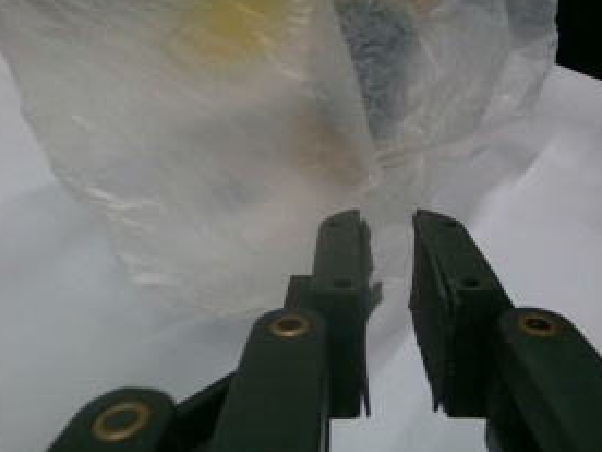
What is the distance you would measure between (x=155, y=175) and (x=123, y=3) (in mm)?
60

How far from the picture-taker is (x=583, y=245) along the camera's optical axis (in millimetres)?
273

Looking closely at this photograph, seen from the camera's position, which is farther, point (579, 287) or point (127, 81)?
point (579, 287)

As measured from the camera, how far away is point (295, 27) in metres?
0.14

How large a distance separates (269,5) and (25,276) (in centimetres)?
16.4

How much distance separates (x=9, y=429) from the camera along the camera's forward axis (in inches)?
6.65

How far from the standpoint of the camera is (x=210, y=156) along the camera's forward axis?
17.4 cm

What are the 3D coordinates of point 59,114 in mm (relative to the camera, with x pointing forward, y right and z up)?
(183, -89, 41)

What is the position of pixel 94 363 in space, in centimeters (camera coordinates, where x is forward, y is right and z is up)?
(19.0, -7.9, -5.3)

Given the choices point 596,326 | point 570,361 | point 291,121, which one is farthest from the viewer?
point 596,326

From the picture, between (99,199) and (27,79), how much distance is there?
0.05 meters

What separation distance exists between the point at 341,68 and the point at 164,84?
2.35 inches

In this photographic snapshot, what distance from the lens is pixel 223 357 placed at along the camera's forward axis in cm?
19.5

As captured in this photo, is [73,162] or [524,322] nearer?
[524,322]

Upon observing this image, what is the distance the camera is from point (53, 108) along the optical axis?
18.2 centimetres

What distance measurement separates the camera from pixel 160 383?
7.24 inches

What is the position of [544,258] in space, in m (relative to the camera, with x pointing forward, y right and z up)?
(0.261, 0.140, -0.019)

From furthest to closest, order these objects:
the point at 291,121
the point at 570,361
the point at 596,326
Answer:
the point at 596,326 > the point at 291,121 > the point at 570,361

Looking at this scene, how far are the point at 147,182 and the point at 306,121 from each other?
0.07m

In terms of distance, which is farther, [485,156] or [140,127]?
[485,156]

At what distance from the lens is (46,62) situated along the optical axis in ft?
0.57

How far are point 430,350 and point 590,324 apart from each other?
186mm

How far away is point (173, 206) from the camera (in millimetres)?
189
